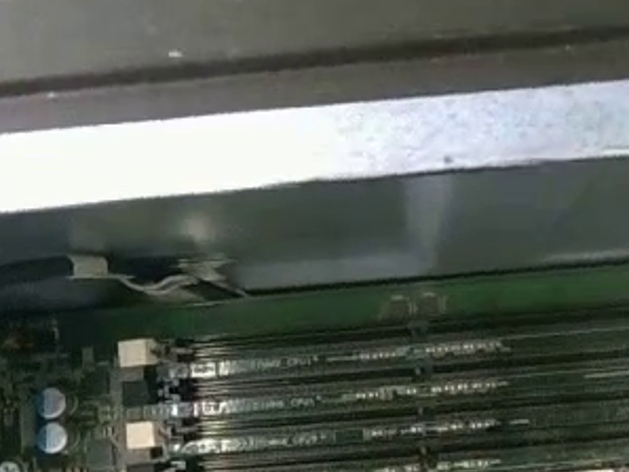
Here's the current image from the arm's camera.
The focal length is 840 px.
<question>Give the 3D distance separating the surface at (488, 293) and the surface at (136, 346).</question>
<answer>Somewhere around 8.9 cm.</answer>
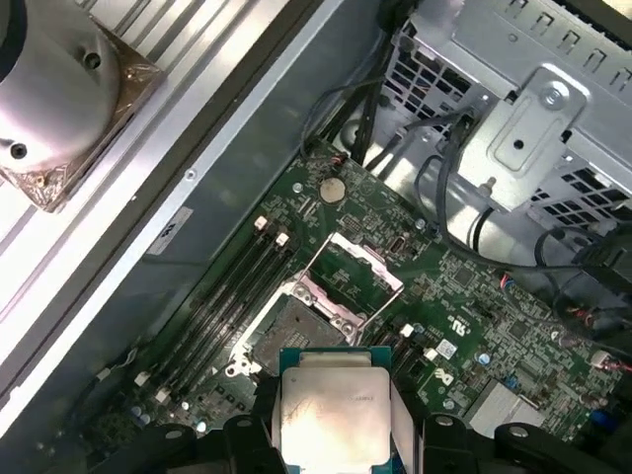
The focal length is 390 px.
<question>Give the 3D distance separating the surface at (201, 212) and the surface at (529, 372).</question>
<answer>Somewhere around 27.0 cm.</answer>
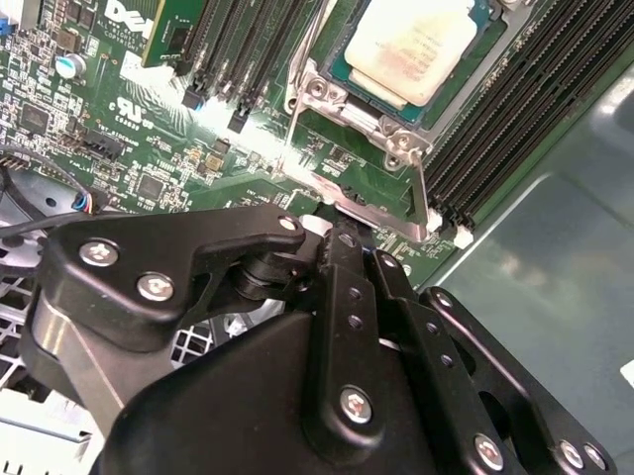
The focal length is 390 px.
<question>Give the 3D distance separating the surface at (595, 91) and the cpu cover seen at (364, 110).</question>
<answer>Somewhere around 10.5 cm.</answer>
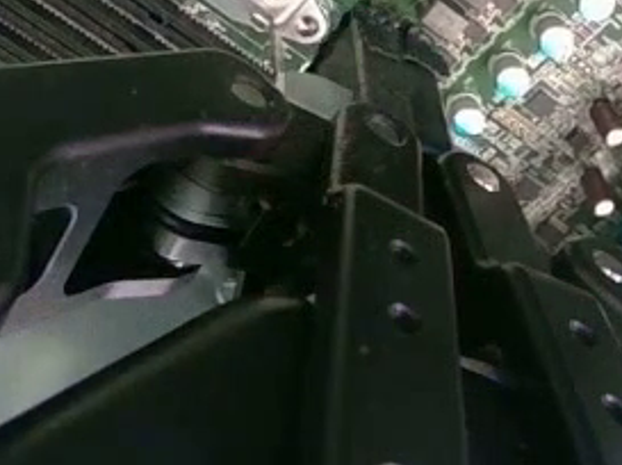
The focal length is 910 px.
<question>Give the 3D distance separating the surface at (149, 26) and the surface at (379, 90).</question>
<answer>Somewhere around 9.5 cm.</answer>
